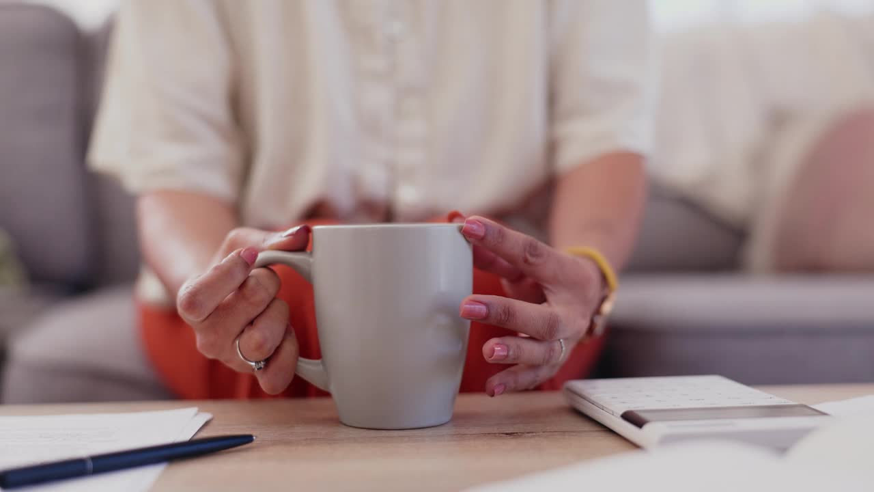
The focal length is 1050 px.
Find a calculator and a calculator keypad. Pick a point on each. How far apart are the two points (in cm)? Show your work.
Calculator: pixel (692, 410), depth ~ 49.4 cm
Calculator keypad: pixel (671, 393), depth ~ 53.4 cm
Offset across the image ~ 0.2 cm
Depth offset = 53.4 - 49.4 = 4.0 cm
Total distance = sqrt(offset across the image**2 + depth offset**2) = sqrt(0.2**2 + 4.0**2) = 4.0 cm
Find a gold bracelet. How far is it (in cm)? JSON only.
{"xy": [610, 287], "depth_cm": 65.5}
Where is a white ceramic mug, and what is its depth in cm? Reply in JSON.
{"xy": [386, 318], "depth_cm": 49.7}
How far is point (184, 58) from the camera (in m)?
0.813
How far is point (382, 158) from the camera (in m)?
0.852
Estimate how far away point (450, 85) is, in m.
0.851
